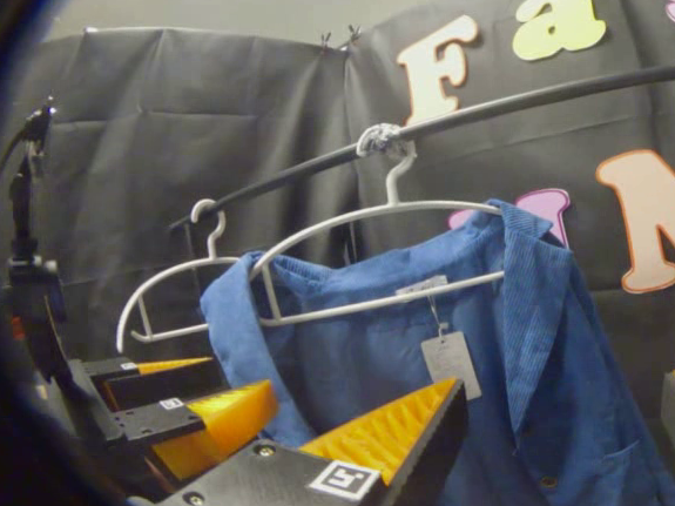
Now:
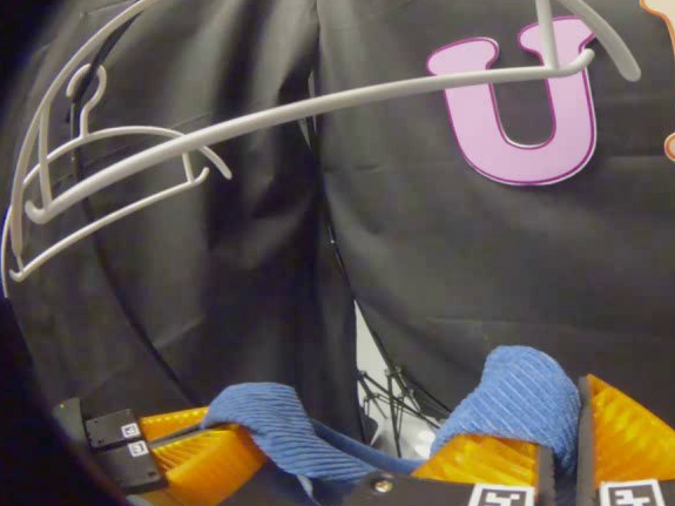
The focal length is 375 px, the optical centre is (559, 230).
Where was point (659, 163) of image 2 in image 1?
[620, 294]
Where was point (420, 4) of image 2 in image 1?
[440, 169]
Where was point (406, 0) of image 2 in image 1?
[429, 163]
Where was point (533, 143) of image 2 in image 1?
hidden
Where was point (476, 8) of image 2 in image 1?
[482, 177]
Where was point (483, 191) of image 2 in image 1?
hidden
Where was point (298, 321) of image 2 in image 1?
hidden
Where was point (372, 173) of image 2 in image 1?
hidden
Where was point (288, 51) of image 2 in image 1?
[334, 192]
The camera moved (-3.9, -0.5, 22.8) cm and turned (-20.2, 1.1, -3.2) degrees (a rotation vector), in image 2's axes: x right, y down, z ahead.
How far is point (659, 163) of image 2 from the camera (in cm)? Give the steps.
Match in image 1: (620, 294)
Lens distortion: too large to triangulate
Depth by eye ≈ 53.2 cm
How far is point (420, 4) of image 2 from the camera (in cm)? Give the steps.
Match in image 1: (440, 169)
Lens distortion: too large to triangulate
Depth by eye ≈ 54.5 cm
